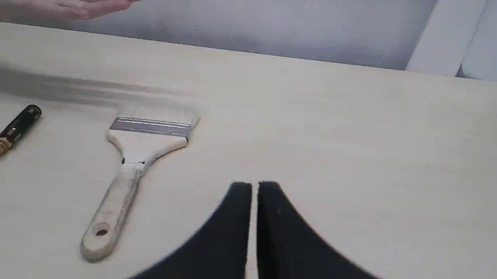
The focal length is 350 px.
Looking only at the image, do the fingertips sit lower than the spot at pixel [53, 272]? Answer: No.
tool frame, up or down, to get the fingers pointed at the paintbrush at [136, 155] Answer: Down.
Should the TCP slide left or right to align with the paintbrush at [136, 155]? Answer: left
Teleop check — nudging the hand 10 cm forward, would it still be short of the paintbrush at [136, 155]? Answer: Yes.
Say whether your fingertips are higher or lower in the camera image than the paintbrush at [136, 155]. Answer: Lower.
